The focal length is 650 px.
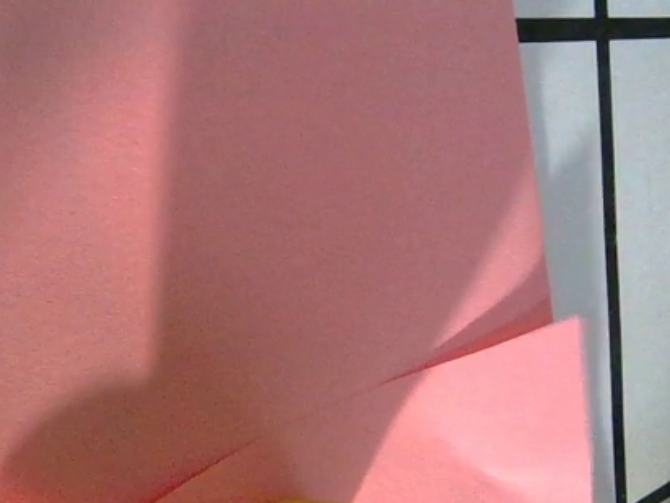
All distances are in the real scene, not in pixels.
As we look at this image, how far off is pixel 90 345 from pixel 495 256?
2.70 inches

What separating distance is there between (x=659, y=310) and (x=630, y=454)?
0.032 m

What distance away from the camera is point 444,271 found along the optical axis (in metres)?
0.106

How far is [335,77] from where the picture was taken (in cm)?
9.2

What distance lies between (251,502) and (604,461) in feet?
0.269

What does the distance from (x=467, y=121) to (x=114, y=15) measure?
0.057m

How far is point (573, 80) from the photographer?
0.397 ft

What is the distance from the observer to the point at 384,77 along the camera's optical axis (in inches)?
3.83

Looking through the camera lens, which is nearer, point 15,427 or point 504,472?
point 15,427

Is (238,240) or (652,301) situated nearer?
(238,240)

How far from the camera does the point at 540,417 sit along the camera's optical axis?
0.121 meters

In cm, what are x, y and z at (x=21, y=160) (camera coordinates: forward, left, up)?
(7.0, 3.5, 1.0)

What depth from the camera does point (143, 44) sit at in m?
0.077

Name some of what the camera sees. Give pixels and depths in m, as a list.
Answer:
- sheet (184, 199): 0.081 m

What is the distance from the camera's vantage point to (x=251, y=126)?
0.085 metres

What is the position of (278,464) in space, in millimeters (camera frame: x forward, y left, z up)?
(90, 8, -30)

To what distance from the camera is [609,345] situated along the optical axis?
0.132 metres

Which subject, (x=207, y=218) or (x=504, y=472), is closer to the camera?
(x=207, y=218)
